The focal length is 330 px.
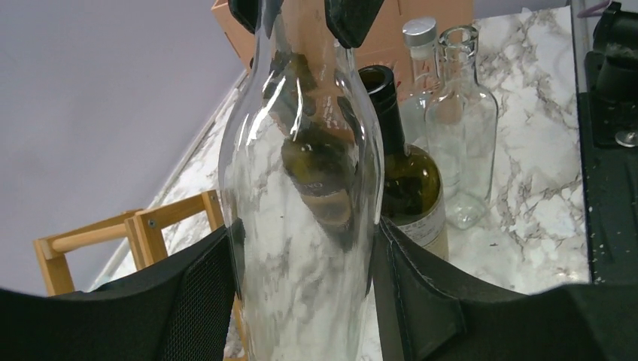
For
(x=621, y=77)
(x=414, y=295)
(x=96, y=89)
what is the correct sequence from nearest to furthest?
(x=414, y=295) → (x=621, y=77) → (x=96, y=89)

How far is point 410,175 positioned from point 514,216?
0.795ft

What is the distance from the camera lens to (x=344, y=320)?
0.127 m

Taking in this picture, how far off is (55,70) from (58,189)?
0.196 metres

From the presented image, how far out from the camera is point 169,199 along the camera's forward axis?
67.1cm

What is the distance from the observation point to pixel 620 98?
1.442 feet

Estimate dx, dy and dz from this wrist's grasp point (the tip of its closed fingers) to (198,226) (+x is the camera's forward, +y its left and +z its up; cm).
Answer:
(44.7, 21.9, -5.7)

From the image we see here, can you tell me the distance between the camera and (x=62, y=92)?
536 mm

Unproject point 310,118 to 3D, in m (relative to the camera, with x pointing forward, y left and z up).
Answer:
(0.093, 0.003, 0.019)

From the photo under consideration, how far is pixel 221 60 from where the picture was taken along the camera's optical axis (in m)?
0.837

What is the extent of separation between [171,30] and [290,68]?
75.5cm

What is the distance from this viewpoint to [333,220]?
10.3 cm

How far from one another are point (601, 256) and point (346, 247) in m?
0.386

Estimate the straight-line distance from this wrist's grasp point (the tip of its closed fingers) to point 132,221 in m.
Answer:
0.204

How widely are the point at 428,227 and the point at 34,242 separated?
36.6cm

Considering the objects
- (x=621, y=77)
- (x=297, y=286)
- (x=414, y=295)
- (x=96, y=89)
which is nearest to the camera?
(x=414, y=295)

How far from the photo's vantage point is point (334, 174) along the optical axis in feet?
0.316

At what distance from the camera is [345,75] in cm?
9.6

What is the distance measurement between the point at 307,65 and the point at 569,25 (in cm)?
70.6

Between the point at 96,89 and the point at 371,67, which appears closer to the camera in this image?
the point at 371,67

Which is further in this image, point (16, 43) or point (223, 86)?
point (223, 86)

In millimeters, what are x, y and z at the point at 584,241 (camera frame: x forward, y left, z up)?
(368, -300, -65)

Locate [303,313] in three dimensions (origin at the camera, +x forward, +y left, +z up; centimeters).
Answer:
(12.1, 0.7, -4.8)

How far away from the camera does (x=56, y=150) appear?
536 millimetres

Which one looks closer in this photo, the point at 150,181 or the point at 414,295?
the point at 414,295

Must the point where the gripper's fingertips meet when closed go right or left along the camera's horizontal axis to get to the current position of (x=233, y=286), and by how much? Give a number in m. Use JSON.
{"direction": "left", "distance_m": 0.025}

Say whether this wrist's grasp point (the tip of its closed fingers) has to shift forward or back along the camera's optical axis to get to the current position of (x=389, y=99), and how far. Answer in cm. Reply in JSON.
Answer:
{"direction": "forward", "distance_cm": 4.7}
